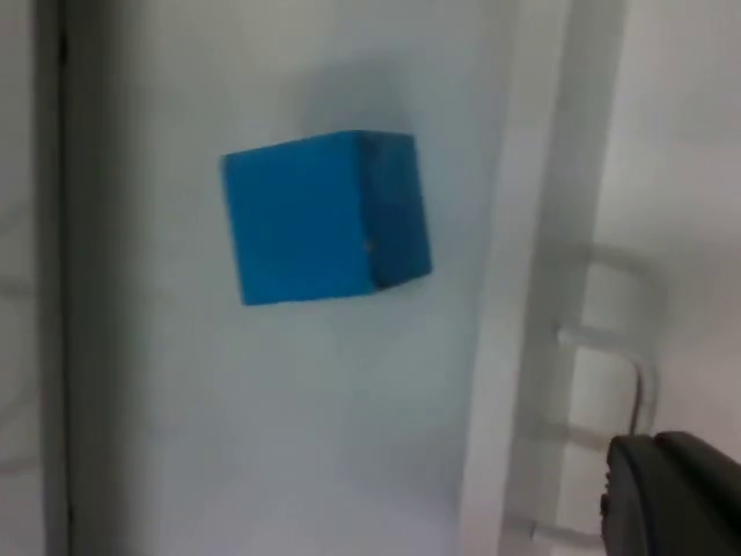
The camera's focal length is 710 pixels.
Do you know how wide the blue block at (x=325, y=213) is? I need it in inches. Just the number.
2.7

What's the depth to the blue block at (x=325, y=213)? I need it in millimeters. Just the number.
222

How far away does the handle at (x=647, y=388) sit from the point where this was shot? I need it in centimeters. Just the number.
22.4

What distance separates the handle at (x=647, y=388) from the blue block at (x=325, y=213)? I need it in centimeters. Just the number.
11.5

